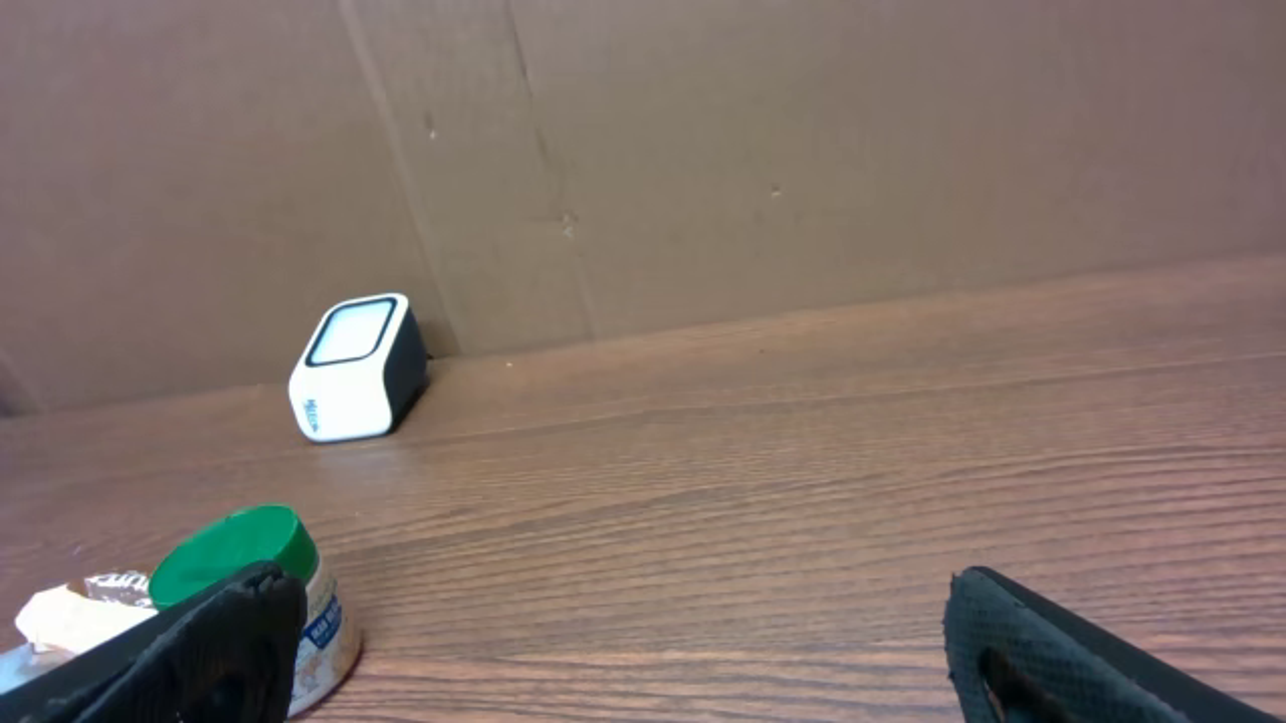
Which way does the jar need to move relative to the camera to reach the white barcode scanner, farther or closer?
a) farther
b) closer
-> a)
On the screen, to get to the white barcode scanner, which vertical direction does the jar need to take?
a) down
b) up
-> b)
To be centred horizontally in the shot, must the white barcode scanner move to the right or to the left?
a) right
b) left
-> a)
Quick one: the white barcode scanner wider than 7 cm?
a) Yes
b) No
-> a)
